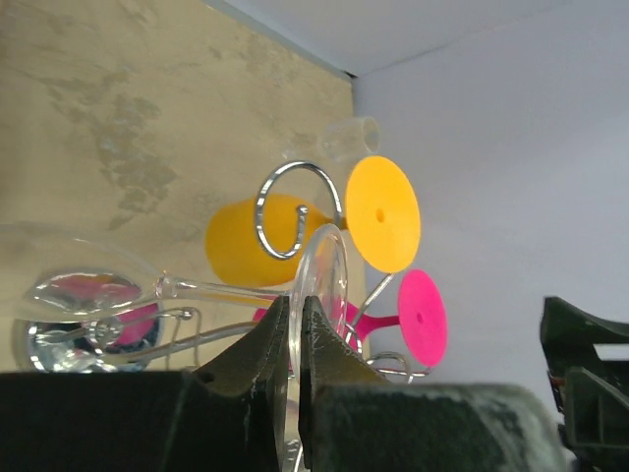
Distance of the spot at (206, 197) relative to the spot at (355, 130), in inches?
9.4 inches
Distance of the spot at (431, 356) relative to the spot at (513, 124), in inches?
25.0 inches
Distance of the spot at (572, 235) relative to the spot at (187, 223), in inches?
26.7 inches
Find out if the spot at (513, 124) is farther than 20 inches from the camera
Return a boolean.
true
